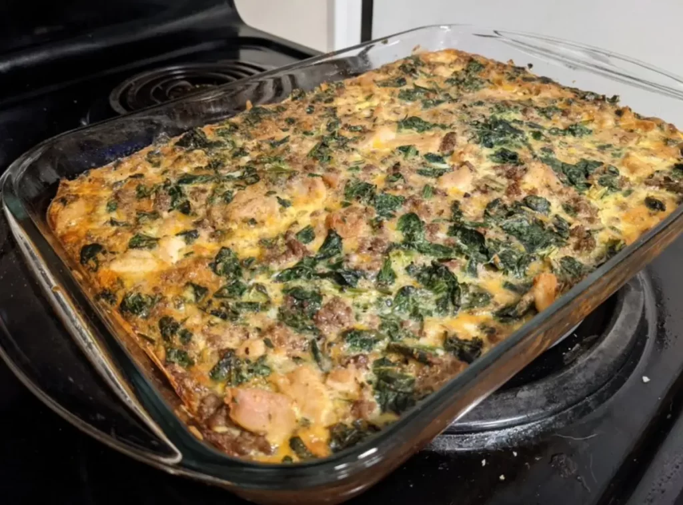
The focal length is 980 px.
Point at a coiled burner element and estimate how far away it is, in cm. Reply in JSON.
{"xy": [176, 83], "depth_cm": 98.0}
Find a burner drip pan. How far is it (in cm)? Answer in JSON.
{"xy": [562, 377], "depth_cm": 66.9}
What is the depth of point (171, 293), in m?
0.654
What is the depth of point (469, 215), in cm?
72.8
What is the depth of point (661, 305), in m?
0.751
